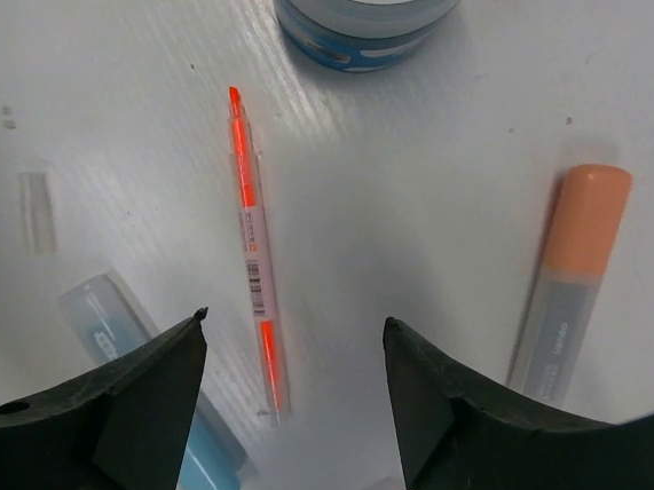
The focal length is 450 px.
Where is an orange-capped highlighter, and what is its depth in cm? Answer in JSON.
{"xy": [593, 194], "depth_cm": 16.9}
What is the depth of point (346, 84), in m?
0.173
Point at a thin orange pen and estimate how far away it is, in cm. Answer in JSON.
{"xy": [252, 222], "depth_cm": 18.4}
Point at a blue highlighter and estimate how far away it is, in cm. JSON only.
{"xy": [95, 308], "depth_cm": 18.9}
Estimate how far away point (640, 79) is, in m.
0.173
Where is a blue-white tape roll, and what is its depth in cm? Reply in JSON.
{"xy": [349, 34], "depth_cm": 12.1}
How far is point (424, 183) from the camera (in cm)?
18.3
